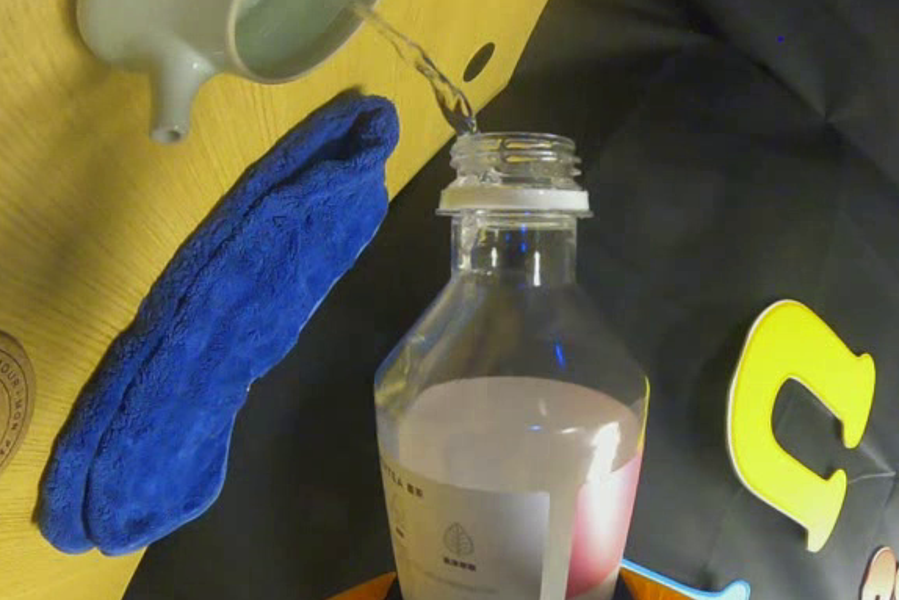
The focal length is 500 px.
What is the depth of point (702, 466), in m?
0.566
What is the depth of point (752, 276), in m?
0.633
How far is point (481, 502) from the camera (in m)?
0.083
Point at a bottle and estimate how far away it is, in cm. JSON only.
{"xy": [509, 379], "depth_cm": 8.5}
